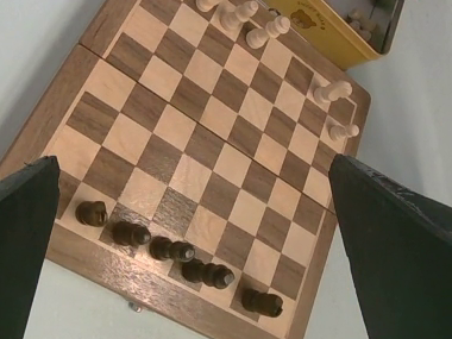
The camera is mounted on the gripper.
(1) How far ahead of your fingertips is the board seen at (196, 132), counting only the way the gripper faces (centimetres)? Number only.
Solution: 14.2
